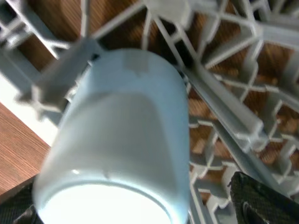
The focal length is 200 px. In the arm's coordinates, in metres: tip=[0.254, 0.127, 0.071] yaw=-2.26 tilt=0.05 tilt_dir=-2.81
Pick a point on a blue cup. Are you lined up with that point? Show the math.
Blue cup: at (122, 137)
Where the gripper would land: (136, 112)
Error right in the image ≈ -0.006 m
Error up in the image ≈ 0.031 m (measured in the arm's xy plane; from this camera angle, the point appears below the landing spot)
Image right, in the arm's axes = (cos(yaw), sin(yaw)) = (cos(-2.26), sin(-2.26)) = (-0.636, -0.772)
Image up, in the arm's axes = (-sin(yaw), cos(yaw)) = (0.772, -0.636)
Move = error right * image right + error up * image up = -0.006 * (-0.636, -0.772) + 0.031 * (0.772, -0.636) = (0.028, -0.015) m
Goal = tip + move = (0.254, 0.127) + (0.028, -0.015) = (0.282, 0.112) m
Length of the move = sqrt(0.028^2 + (-0.015)^2) = 0.032 m
Lined up (within 0.02 m)? 0.032 >= 0.02, so no
